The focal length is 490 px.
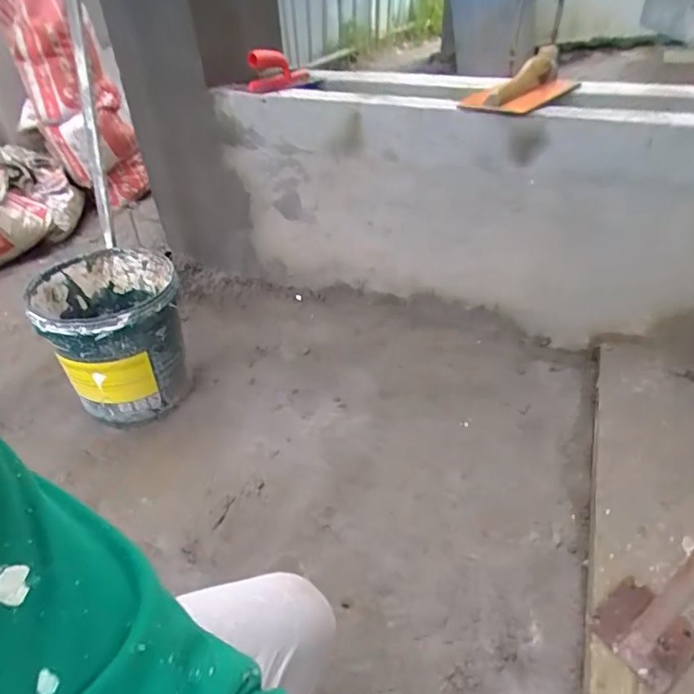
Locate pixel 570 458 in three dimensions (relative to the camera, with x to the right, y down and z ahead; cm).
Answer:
(46.9, 23.4, 102.9)

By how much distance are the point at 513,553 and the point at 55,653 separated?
85.5cm

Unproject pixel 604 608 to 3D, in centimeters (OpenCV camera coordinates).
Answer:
(38.3, 38.9, 72.9)

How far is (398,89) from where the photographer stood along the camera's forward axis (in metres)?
1.082

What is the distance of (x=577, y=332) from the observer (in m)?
1.279

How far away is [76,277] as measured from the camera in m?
1.141

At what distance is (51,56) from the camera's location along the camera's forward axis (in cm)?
164.0

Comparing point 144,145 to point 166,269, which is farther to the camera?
point 144,145

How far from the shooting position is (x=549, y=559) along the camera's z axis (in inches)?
34.77

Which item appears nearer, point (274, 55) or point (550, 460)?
point (550, 460)

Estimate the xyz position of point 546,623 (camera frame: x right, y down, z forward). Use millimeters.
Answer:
(324, 449, 797)

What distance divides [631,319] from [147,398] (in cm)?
117.8

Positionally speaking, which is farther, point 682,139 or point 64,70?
point 64,70

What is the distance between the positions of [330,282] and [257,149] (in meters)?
0.412

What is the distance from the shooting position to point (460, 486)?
100.8 cm

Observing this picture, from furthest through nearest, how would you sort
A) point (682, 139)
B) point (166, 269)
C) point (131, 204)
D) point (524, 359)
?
1. point (131, 204)
2. point (524, 359)
3. point (166, 269)
4. point (682, 139)

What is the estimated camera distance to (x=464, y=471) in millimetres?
1029

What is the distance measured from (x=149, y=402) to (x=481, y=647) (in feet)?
2.661

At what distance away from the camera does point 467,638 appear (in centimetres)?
77.9

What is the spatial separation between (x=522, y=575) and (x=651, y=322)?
696 millimetres

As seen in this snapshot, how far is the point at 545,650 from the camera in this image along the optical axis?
76.4 centimetres

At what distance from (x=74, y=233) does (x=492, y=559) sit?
1.834 meters

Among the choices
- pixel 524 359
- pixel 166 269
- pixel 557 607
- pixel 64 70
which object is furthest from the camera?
pixel 64 70
